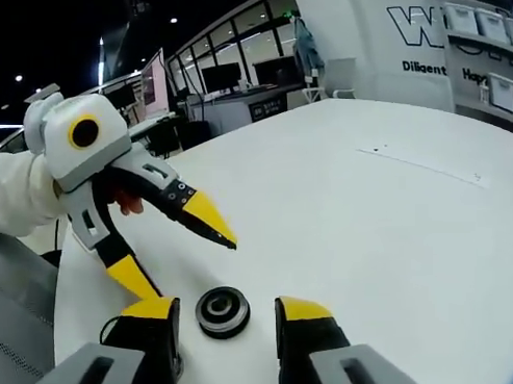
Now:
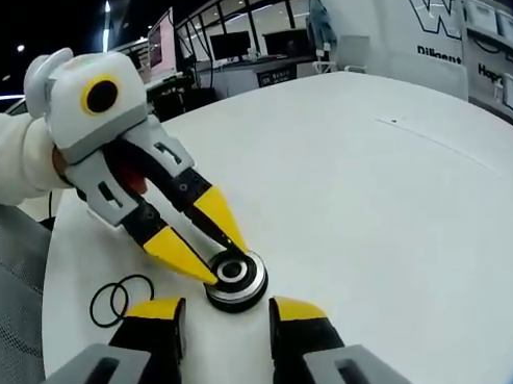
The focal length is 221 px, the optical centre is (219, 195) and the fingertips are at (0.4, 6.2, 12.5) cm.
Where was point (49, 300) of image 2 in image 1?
[58, 330]
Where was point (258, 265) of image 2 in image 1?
[241, 301]
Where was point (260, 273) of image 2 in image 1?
[243, 306]
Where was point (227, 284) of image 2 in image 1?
[215, 316]
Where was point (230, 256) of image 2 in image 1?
[217, 294]
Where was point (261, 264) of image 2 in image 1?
[244, 300]
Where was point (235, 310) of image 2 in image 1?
[224, 337]
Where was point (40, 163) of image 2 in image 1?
[44, 193]
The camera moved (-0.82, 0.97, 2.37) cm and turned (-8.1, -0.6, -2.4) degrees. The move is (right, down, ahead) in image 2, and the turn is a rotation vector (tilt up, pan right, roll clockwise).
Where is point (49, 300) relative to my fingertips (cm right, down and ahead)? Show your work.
In image 1: (58, 330)
Lens distortion: too large to triangulate
Depth ≈ 16.4 cm
Right of the camera ≈ -18.2 cm
Down from the camera ≈ 11.2 cm
Offset = (right, down, depth) − fingertips = (-18.2, 11.2, 16.4) − (0.4, 6.2, 12.5) = (-18.6, 5.0, 3.9) cm
If I closed now, would that point be between the fingertips? no
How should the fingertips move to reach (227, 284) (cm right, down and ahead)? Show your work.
In image 1: (215, 316)
Lens distortion: too large to triangulate
Depth ≈ 13.1 cm
Right of the camera ≈ 0.5 cm
Down from the camera ≈ 5.6 cm
Offset = (right, down, depth) − fingertips = (0.5, 5.6, 13.1) − (0.4, 6.2, 12.5) = (0.1, -0.6, 0.6) cm
If I closed now, would that point be between the fingertips? maybe
